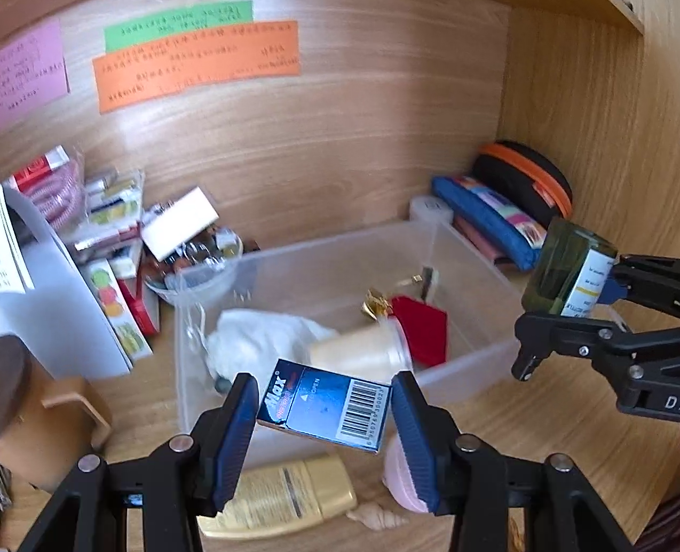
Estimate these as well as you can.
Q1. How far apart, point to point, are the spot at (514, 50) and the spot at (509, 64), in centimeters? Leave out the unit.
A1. 2.6

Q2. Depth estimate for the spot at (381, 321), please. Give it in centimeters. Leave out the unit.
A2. 22.5

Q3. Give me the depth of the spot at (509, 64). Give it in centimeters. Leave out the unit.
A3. 36.5

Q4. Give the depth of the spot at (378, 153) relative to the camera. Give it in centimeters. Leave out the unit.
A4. 39.8

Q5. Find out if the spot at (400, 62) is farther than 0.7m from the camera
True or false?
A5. false

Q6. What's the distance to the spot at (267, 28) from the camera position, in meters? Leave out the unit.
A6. 0.253

